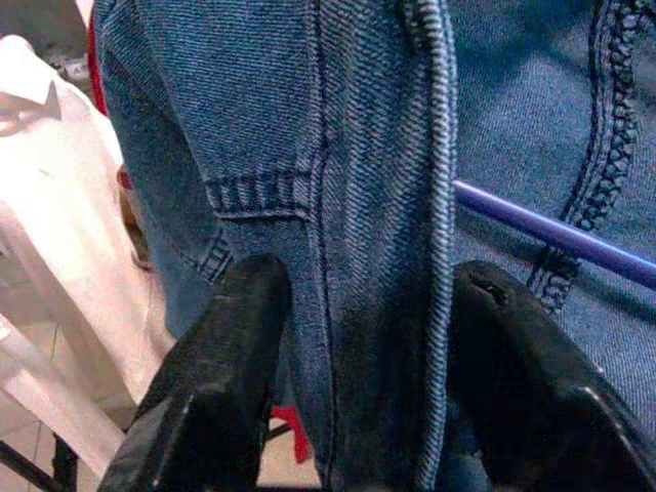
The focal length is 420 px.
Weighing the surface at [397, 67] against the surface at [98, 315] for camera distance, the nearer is the surface at [397, 67].
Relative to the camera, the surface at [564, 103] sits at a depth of 11.2 cm.
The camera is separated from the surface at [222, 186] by 10.6 cm.
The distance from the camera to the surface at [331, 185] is 8.4 cm.
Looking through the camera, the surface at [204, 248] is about 13.6 cm away.
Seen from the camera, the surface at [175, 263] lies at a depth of 15.3 cm.
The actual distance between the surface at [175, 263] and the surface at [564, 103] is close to 13.5 cm.
